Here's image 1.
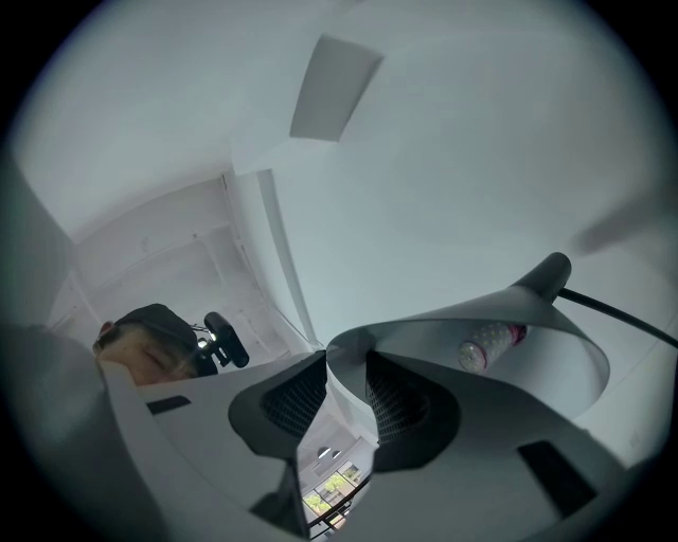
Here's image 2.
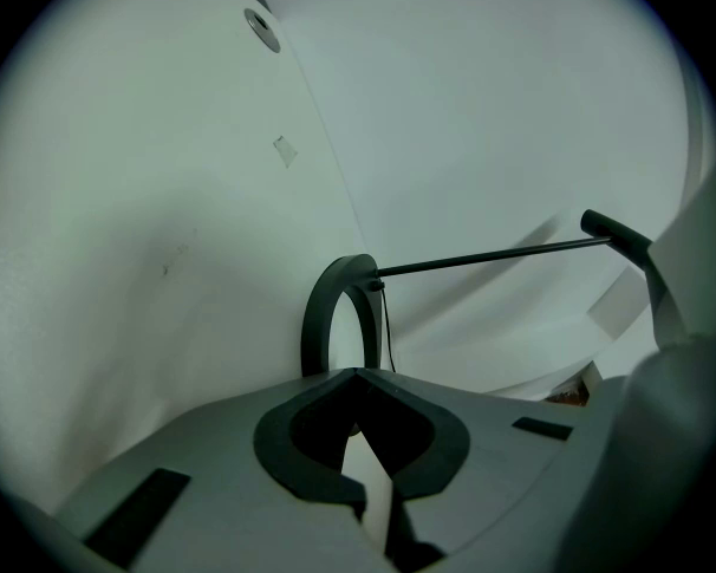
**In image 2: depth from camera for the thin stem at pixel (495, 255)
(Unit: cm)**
Around 18 centimeters.

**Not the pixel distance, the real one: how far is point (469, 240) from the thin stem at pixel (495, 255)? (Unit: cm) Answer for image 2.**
~11 centimeters

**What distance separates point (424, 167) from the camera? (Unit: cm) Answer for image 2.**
22 centimeters from the camera.

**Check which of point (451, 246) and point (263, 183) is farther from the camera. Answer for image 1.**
It's point (263, 183).

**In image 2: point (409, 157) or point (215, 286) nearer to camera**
That would be point (215, 286).

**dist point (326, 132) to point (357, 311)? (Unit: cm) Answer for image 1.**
Close to 55 centimeters.

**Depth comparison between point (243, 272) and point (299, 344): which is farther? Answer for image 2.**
Farther: point (299, 344)

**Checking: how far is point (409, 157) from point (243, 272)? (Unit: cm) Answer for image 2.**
Close to 25 centimeters.

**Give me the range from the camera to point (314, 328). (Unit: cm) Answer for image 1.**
It's 108 centimeters away.

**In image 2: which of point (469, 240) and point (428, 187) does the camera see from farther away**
Point (469, 240) is further away.

